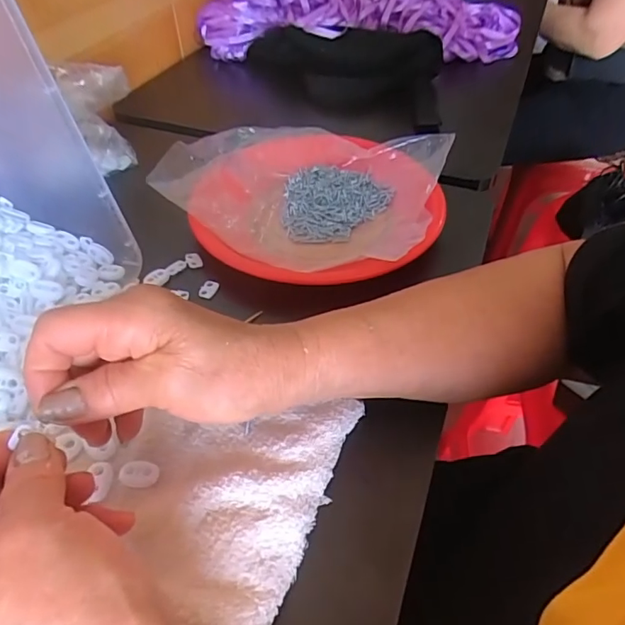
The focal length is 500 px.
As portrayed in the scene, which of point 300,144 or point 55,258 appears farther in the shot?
point 300,144

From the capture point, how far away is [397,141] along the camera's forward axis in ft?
1.68

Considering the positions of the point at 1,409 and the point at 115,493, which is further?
the point at 1,409

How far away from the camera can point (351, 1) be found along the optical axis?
0.74m

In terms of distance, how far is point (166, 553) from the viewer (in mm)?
257

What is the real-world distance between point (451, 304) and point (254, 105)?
1.742 feet

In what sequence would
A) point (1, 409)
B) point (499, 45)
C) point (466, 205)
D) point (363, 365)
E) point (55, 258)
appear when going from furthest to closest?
point (499, 45), point (466, 205), point (55, 258), point (1, 409), point (363, 365)

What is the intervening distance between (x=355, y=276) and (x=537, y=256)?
0.13 metres

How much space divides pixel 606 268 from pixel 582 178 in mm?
1073

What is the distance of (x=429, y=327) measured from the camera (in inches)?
11.68

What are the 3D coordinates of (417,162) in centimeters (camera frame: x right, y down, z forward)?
(10.7, -15.3, 51.4)

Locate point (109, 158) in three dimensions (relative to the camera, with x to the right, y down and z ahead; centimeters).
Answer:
(-21.8, -16.5, 54.0)

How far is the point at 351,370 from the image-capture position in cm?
27.6

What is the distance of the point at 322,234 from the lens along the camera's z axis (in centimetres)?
46.0

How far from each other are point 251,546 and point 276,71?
62.7cm

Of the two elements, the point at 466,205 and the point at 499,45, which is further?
the point at 499,45

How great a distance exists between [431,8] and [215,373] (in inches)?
30.88

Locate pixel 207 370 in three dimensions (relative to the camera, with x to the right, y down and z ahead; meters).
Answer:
(-0.047, 0.026, 0.228)

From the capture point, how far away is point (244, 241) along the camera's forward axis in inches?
17.47

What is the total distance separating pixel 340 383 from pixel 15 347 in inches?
8.74

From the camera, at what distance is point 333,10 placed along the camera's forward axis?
0.73 metres

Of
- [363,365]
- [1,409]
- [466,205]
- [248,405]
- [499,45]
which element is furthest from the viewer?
[499,45]

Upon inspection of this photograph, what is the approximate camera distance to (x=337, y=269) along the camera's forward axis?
408 millimetres
